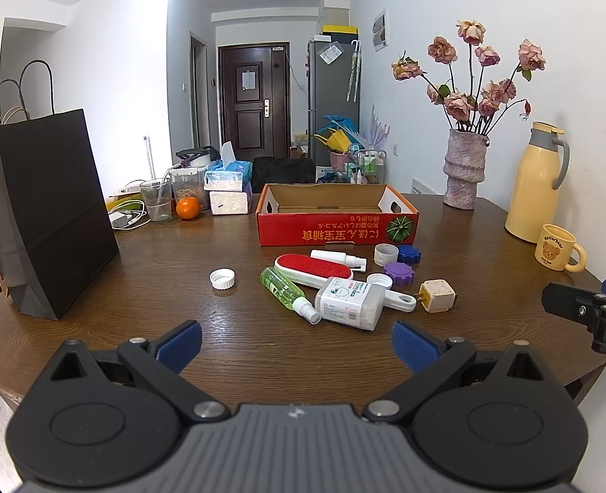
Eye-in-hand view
[INFO] real distance the point at (479, 130) to the point at (392, 88): 1.61 metres
[INFO] range to the point at (331, 144): 2.92 metres
[INFO] farther of the point at (305, 48) and the point at (380, 486): the point at (305, 48)
[INFO] distance camera to the point at (114, 317): 0.39 metres
[INFO] the point at (479, 130) depth: 0.71 metres
